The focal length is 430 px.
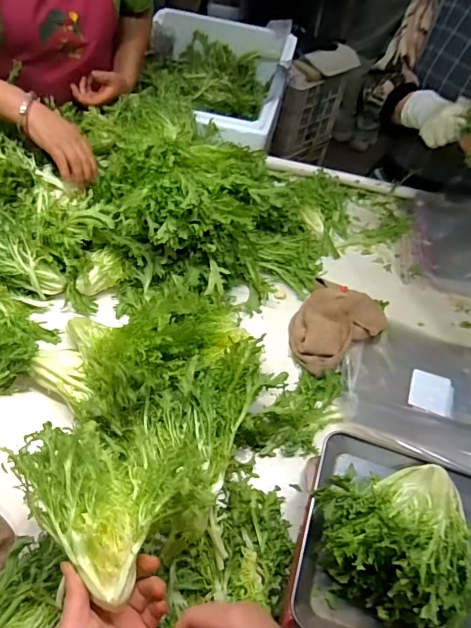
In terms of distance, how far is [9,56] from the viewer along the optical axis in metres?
0.949

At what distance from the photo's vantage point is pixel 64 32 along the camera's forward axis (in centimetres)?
91.6

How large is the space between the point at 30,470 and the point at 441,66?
1.057 meters

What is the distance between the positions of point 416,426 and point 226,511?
0.333 metres

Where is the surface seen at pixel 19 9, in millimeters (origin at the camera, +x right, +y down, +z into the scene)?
(-415, -569, 864)

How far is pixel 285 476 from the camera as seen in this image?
618 mm

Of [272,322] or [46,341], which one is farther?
[272,322]

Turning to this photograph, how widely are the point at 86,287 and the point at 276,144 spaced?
4.680 feet

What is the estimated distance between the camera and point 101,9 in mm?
958

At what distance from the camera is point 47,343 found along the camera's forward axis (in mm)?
703

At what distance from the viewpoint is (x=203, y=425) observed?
57.4cm

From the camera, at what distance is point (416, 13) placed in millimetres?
1009

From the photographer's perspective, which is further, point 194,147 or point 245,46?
point 245,46

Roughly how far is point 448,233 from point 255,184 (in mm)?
458

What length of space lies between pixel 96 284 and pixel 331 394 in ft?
1.480

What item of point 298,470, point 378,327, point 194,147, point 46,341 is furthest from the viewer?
point 194,147

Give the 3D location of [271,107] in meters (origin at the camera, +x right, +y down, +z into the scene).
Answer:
(0.079, -0.496, 1.157)

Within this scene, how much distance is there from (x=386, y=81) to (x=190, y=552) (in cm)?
98.8

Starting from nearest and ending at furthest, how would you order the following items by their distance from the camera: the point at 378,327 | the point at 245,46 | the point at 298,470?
1. the point at 298,470
2. the point at 378,327
3. the point at 245,46

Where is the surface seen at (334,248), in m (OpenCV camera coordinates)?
(0.201, -0.127, 0.945)

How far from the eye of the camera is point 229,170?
0.853 m

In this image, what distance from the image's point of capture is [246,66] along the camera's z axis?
4.921ft

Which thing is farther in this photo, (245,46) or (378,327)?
(245,46)
